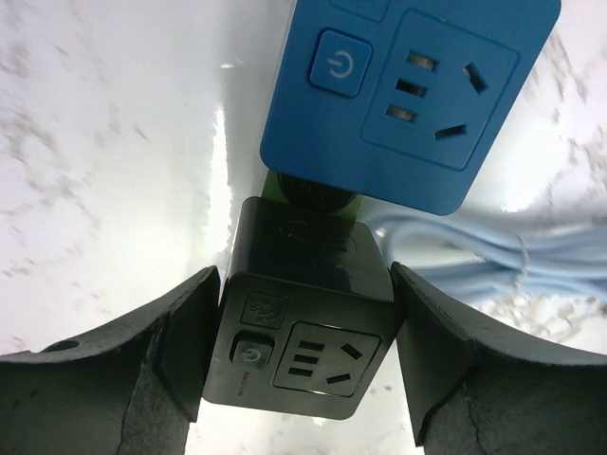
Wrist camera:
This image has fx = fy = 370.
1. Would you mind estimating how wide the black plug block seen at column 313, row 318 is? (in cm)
5.8 cm
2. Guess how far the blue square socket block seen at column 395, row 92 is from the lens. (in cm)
11.4 cm
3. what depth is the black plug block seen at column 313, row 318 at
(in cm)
11.8 cm
